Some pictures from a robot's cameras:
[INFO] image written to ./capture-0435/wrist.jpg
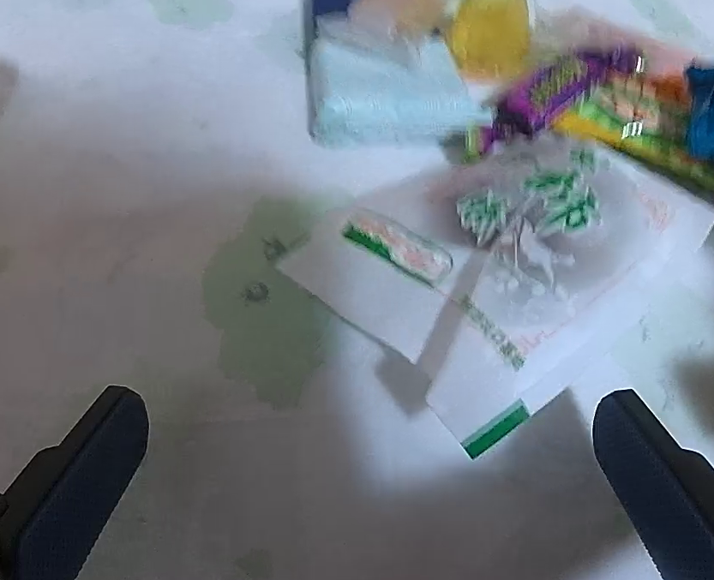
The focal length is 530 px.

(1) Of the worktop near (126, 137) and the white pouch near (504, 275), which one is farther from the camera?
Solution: The worktop
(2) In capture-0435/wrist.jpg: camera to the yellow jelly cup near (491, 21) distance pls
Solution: 0.182 m
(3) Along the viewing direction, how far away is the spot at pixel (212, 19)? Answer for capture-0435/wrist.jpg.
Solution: 0.226 m
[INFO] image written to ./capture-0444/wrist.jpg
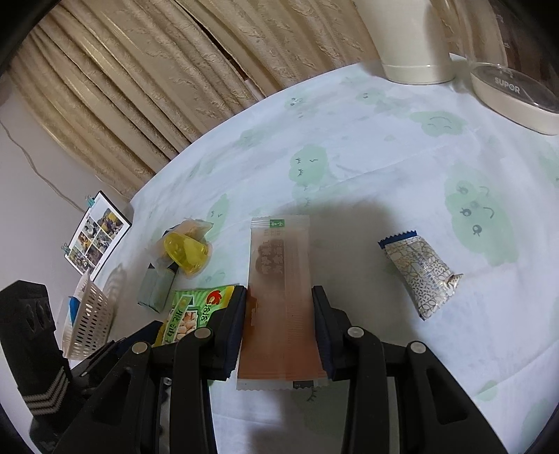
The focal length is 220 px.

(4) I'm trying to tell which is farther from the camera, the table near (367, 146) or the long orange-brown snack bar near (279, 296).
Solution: The table
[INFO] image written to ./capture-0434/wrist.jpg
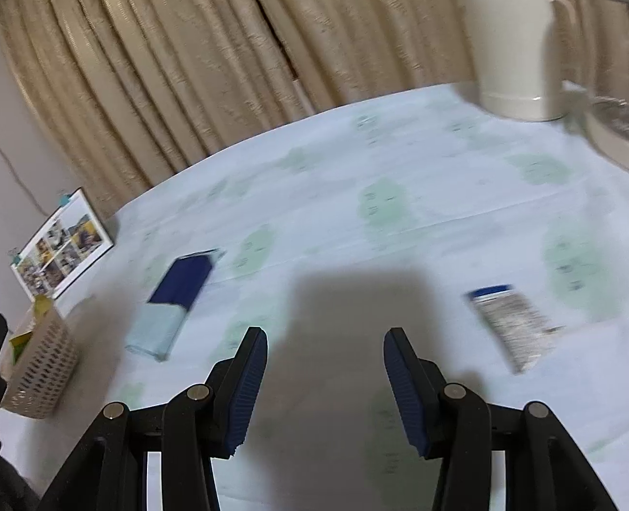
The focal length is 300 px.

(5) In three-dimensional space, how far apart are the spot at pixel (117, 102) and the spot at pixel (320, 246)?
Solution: 0.988 m
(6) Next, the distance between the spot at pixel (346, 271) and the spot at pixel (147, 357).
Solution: 0.182 m
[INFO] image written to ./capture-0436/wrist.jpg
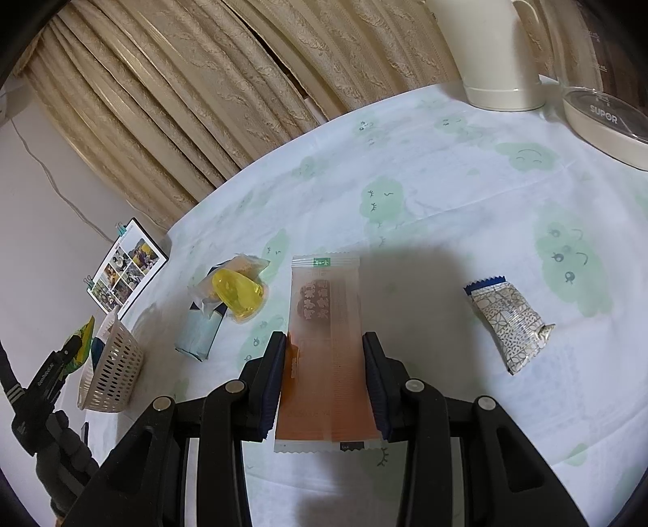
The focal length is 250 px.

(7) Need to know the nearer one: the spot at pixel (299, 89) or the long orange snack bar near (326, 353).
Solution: The long orange snack bar near (326, 353)
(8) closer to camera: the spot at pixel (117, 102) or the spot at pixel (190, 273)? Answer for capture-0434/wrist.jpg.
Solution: The spot at pixel (190, 273)
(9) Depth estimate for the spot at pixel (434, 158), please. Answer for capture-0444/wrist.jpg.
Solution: 0.130 m
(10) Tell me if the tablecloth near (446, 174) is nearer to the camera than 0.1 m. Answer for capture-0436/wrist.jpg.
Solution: Nope
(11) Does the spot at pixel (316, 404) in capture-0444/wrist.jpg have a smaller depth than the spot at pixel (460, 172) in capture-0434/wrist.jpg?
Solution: Yep
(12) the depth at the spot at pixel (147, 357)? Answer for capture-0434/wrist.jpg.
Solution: 0.214 m
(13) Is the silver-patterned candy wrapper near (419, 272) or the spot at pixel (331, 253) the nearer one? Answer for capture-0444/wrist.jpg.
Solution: The silver-patterned candy wrapper near (419, 272)
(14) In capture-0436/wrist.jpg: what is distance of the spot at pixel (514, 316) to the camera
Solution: 0.085 m
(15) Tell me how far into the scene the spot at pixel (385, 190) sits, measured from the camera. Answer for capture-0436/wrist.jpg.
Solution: 0.216 m
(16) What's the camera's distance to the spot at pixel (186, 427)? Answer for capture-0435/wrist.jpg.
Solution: 0.120 m
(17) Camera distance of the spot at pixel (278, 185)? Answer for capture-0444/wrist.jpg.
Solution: 0.213 m
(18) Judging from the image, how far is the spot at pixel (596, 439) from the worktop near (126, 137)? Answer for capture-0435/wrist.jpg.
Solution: 0.181 m
